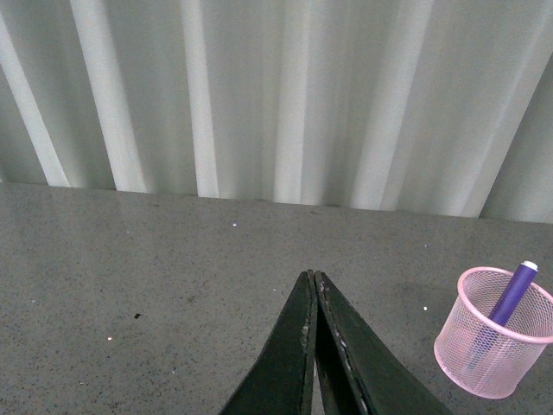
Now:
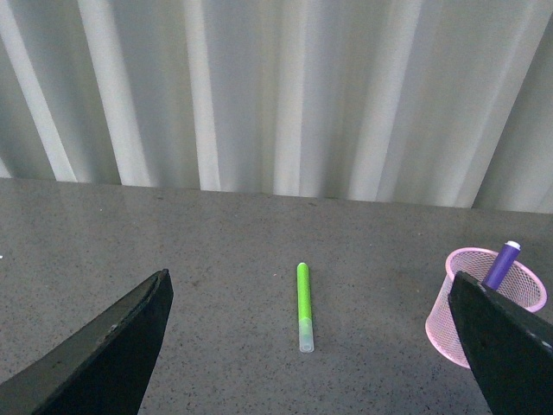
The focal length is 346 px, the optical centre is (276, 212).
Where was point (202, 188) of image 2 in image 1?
[200, 194]
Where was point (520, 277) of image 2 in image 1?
[537, 299]
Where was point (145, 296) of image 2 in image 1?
on the gripper
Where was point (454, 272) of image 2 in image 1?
[467, 294]
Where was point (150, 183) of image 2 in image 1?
[146, 189]
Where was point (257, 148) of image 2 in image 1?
[257, 153]
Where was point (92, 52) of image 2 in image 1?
[85, 52]
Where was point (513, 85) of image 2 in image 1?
[526, 91]
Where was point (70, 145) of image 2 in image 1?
[62, 149]
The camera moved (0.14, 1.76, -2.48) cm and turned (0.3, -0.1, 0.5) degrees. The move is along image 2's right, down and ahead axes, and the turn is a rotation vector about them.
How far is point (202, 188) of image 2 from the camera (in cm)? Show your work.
In image 1: (200, 194)
Lens distortion: small
Corrected for the turn = (200, 194) rotated by (-0.3, 0.1, -0.5) degrees = (201, 196)
Shift in y = 196 - 188 = 8 px, too small to triangulate
Estimated depth ~ 68.2 cm
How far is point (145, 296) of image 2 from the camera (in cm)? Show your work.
In image 1: it moves with the camera, so can't triangulate
Estimated depth ~ 8.4 cm
